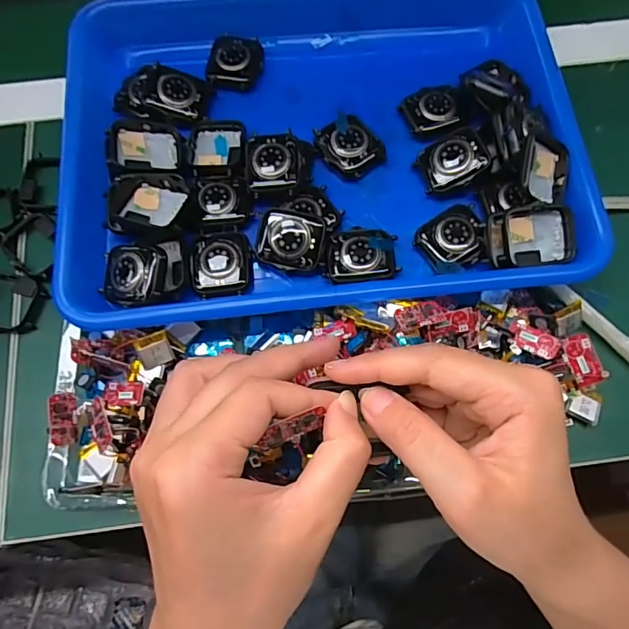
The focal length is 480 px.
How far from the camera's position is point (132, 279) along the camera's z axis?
0.287 m

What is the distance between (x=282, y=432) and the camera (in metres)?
0.184

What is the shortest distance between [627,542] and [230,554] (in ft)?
2.350

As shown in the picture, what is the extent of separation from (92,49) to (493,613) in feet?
1.550

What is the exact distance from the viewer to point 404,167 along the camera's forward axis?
32.8 centimetres

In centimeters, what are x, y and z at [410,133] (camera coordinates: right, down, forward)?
(6.6, -12.3, 33.4)

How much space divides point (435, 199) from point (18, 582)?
89.8cm

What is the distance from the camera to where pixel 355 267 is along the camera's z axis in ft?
0.962

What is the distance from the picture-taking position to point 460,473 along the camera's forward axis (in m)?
0.165

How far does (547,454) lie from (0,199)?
375mm

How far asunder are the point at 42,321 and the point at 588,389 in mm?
348

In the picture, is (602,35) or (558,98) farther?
(602,35)

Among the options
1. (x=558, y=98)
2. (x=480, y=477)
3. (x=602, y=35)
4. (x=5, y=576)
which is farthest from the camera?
(x=5, y=576)

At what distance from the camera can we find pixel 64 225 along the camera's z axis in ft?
0.975

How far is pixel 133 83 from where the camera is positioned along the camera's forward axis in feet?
1.130

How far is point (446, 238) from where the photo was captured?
29.7 cm

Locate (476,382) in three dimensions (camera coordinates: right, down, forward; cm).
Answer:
(6.1, 2.6, 17.7)

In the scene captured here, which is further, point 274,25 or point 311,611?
point 274,25

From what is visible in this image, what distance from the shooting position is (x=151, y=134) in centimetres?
32.5

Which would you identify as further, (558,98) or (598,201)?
(558,98)

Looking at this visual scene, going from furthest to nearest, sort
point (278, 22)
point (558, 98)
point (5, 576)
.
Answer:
point (5, 576), point (278, 22), point (558, 98)

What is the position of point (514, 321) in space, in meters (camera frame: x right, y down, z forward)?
(0.122, 0.005, 0.285)

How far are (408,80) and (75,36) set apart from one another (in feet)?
0.754
